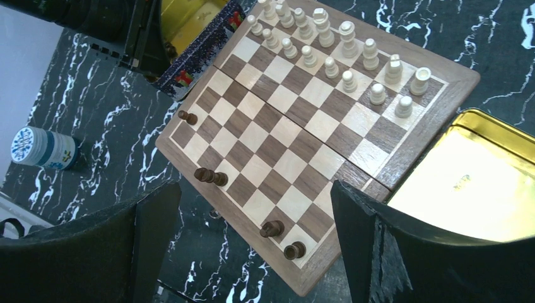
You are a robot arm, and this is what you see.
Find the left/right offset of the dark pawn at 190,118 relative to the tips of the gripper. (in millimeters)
Around 94 mm to the left.
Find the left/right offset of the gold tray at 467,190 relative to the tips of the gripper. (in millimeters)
Around 203 mm to the right.
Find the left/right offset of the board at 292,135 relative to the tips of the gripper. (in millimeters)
Around 38 mm to the right.
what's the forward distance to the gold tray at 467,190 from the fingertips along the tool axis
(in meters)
Approx. 0.057 m.
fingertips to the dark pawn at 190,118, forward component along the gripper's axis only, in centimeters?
19.3 cm.
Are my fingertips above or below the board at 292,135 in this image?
In the image, the fingertips are below the board at 292,135.
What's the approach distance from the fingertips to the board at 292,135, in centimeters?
Looks like 14.0 cm.
